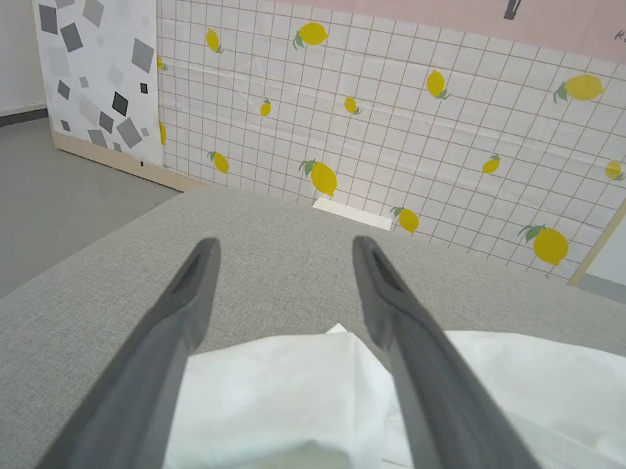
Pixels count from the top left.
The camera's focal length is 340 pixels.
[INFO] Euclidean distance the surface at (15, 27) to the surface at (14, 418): 1806 mm
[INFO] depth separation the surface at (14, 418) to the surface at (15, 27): 1049 mm
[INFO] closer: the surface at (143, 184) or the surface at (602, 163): the surface at (602, 163)
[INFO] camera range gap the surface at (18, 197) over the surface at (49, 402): 759 mm
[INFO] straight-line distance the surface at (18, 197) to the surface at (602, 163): 1567 mm
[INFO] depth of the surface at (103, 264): 304 mm
